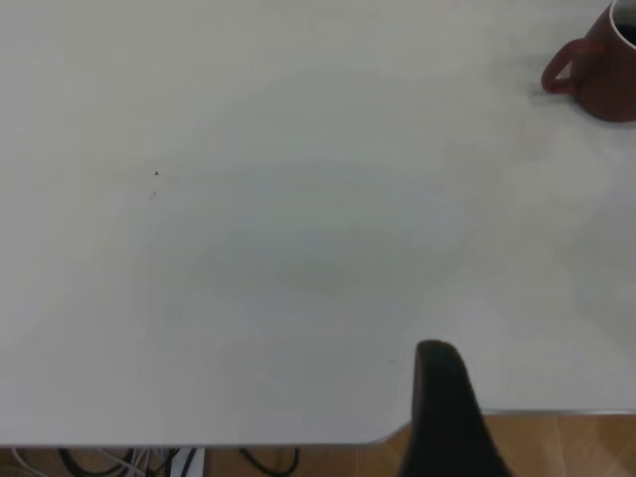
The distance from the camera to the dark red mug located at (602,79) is 53 cm.
